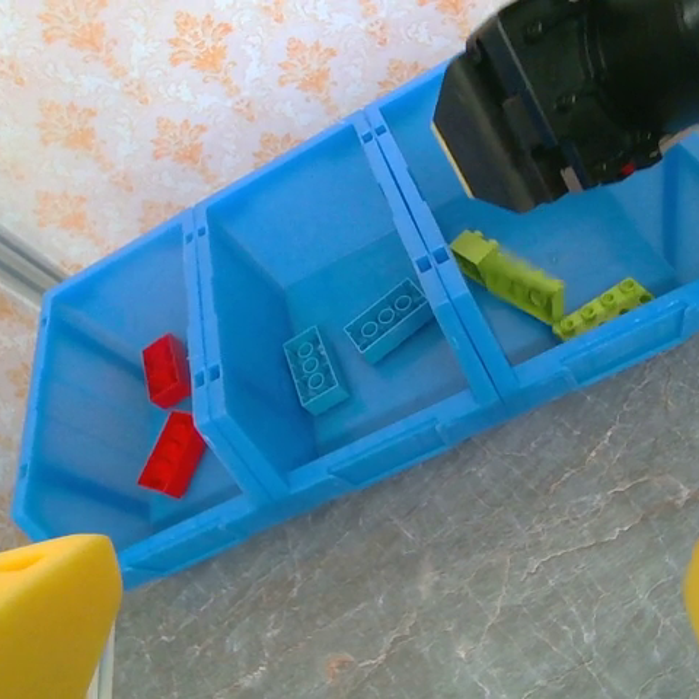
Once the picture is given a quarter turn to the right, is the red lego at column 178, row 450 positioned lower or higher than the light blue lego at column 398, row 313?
higher

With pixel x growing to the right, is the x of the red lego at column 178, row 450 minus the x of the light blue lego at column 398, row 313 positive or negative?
negative

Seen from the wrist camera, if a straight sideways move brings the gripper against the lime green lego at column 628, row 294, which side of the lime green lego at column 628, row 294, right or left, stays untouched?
right

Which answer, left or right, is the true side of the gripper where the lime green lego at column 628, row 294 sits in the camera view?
right

